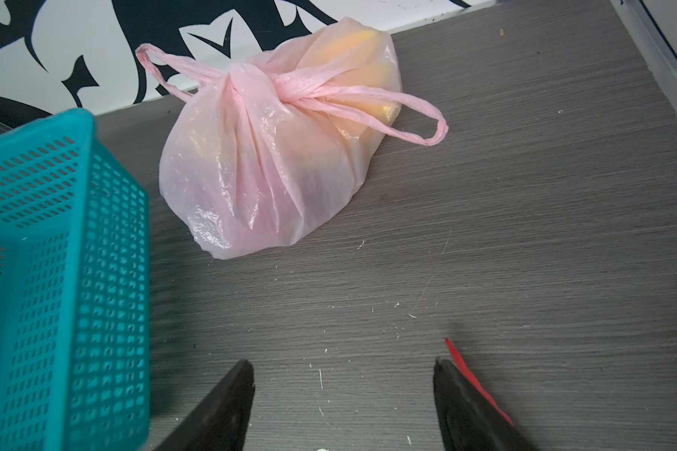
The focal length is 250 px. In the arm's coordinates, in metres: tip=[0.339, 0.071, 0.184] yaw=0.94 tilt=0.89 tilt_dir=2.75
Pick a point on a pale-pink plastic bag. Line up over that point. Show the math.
Pale-pink plastic bag: at (254, 176)
Going straight down, the gripper lands at: (392, 350)
Error right in the picture ≈ -0.106 m
Error up in the picture ≈ 0.142 m
Picture right, in the arm's axes = (cos(yaw), sin(yaw)) = (cos(0.94), sin(0.94)) = (0.590, 0.808)
Picture up, in the arm's axes = (-sin(yaw), cos(yaw)) = (-0.808, 0.590)
Move = error right × picture right + error up × picture up = -0.106 × (0.590, 0.808) + 0.142 × (-0.808, 0.590) = (-0.177, -0.002) m
Target = tip + move = (0.339, 0.071) + (-0.177, -0.002) = (0.162, 0.069) m
Length of the move = √((-0.177)² + (-0.002)²) = 0.177 m
Already lined up (within 0.02 m)? 0.177 ≥ 0.02, so no
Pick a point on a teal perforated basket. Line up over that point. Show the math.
Teal perforated basket: at (78, 273)
Going straight down, the gripper lands at: (392, 350)
Error right in the picture ≈ -0.257 m
Error up in the picture ≈ 0.061 m
Picture right, in the arm's axes = (cos(yaw), sin(yaw)) = (cos(0.94), sin(0.94)) = (0.590, 0.808)
Picture up, in the arm's axes = (-sin(yaw), cos(yaw)) = (-0.808, 0.590)
Move = error right × picture right + error up × picture up = -0.257 × (0.590, 0.808) + 0.061 × (-0.808, 0.590) = (-0.201, -0.172) m
Target = tip + move = (0.339, 0.071) + (-0.201, -0.172) = (0.138, -0.101) m
Length of the move = √((-0.201)² + (-0.172)²) = 0.265 m
Already lined up (within 0.02 m)? 0.265 ≥ 0.02, so no
